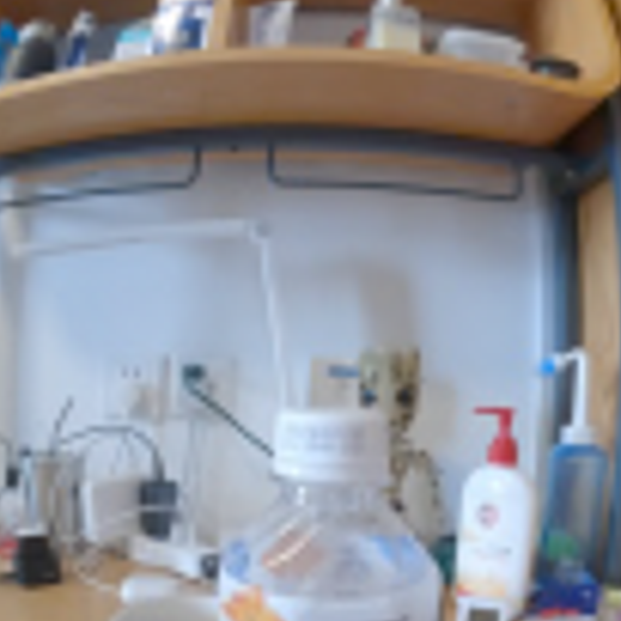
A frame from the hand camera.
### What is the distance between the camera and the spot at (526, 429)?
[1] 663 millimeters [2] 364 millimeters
1

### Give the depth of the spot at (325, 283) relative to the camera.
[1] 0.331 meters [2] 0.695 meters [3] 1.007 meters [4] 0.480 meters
2

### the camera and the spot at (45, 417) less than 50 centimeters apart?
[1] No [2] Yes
1

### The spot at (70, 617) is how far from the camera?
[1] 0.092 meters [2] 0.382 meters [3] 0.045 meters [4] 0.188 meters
2

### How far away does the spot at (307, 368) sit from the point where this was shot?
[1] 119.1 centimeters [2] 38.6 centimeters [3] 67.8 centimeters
3

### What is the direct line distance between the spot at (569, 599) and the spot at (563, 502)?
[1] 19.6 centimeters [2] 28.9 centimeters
1

